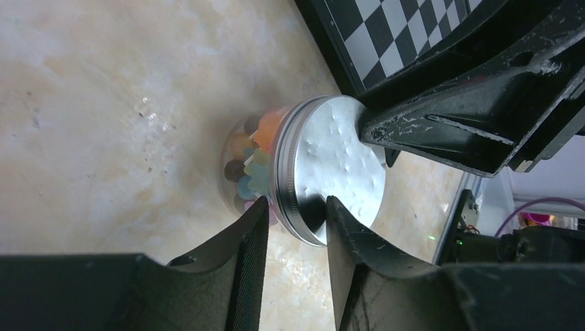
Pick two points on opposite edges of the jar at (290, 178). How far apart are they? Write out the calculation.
True size ≈ 10.3 cm
Opposite edges: (223, 196), (383, 155)
Size in the image = √((383 − 223)² + (196 − 155)²) = 165 px
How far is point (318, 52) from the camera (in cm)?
24.4
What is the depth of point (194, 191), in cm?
17.4
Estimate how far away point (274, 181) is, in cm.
14.0
